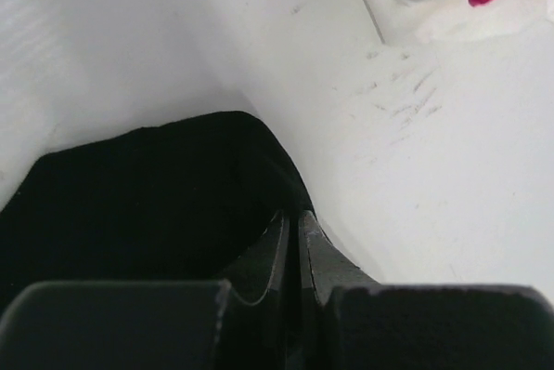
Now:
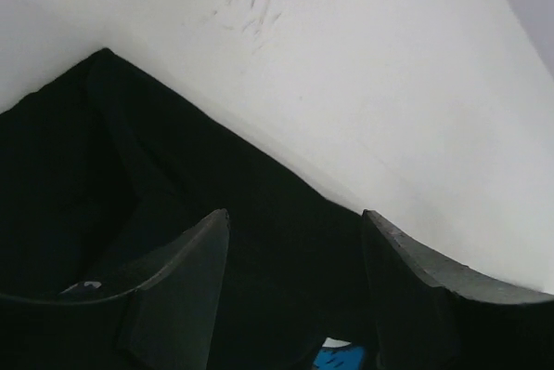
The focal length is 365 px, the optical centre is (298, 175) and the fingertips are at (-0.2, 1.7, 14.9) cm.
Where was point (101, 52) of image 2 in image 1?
[234, 112]
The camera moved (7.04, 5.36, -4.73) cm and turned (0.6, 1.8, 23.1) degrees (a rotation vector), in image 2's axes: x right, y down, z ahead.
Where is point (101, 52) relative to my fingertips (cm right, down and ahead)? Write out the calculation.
In image 1: (234, 112)
Lens distortion: small
Without the rotation = (234, 112) rotated by (-0.6, -1.8, -23.1) degrees = (204, 148)
Shift in x = 204 - 101 = 103 px
Pixels from centre = 204 - 298 = -94 px
Depth = (focal length * move right - pixels from centre * move ahead) / shift = (365 * 7.04 - (-94) * (-4.73)) / 103 = (2569.6 - 444.62) / 103 = 2124.98 / 103 = 20.6 cm
Right of the camera ~ -11.3 cm
Down from the camera ~ -7.0 cm
From the fingertips = (right, down, depth) - fingertips = (-11.3, -7.0, 20.6) - (-0.2, 1.7, 14.9) = (-11.1, -8.7, 5.7) cm
Is that point where the fingertips would close? no
